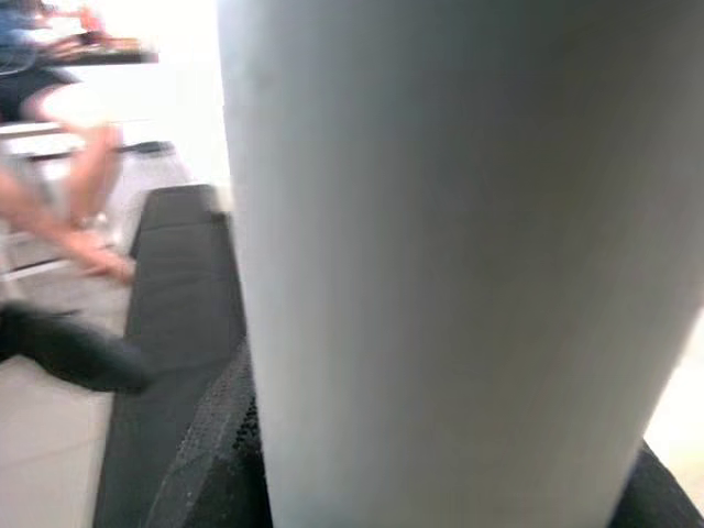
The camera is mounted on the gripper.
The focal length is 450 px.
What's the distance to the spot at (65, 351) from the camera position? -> roughly 7.2 in
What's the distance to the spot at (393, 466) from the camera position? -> roughly 2.3 in
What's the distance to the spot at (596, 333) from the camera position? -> roughly 1.9 in
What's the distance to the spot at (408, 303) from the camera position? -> roughly 1.9 in
